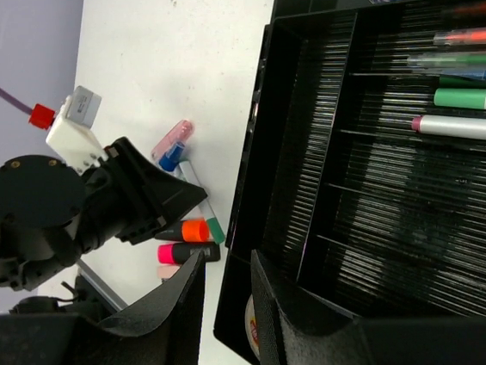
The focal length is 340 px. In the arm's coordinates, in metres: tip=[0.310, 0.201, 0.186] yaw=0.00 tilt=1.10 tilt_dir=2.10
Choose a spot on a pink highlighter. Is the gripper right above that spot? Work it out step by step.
Pink highlighter: at (183, 129)
Where the gripper would land: (378, 228)
Error right in the image ~ -0.239 m
Error up in the image ~ 0.114 m
Image right, in the arm's axes = (cos(yaw), sin(yaw)) = (cos(0.00), sin(0.00)) = (1.000, 0.000)
Image up, in the arm's axes = (-sin(yaw), cos(yaw)) = (0.000, 1.000)
Move = error right * image right + error up * image up = -0.239 * (1.000, 0.000) + 0.114 * (0.000, 1.000) = (-0.239, 0.114) m
Goal = tip + move = (0.310, 0.201) + (-0.239, 0.114) = (0.071, 0.315) m
Length of the move = sqrt((-0.239)**2 + 0.114**2) = 0.265 m
Lined up (within 0.02 m)? 0.265 >= 0.02, so no
